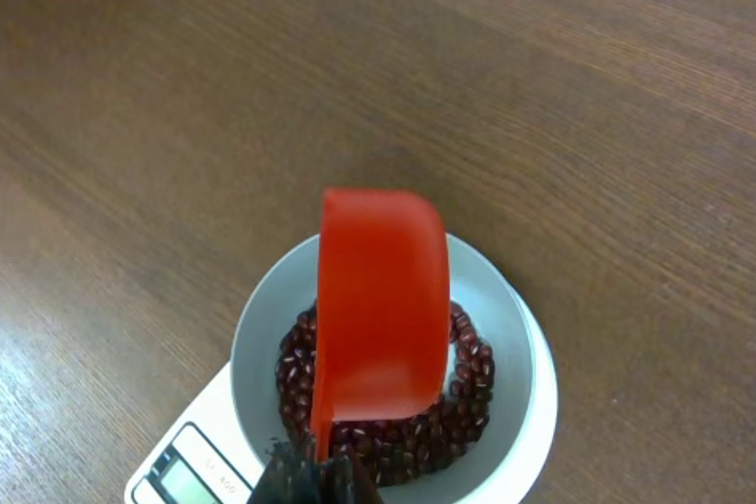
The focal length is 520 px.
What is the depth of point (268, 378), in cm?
23.3
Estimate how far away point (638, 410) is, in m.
0.252
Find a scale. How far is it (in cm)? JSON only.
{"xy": [192, 482], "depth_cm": 27.2}
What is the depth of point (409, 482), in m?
0.222
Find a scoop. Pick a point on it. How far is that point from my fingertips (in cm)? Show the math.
Where the fingertips would meet: pixel (323, 471), depth ≈ 9.5 cm
Scoop: pixel (383, 255), depth ≈ 10.8 cm
Ahead = object depth − fingertip depth = 10.8 − 9.5 = 1.3 cm
Right of the fingertips ≈ 1.2 cm
Down from the fingertips ≈ -4.0 cm
Straight-line distance = √(ahead² + right² + down²) = √(1.3² + 1.2² + (-4.0)²) = 4.4 cm
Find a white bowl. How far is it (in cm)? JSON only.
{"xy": [482, 291], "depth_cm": 21.3}
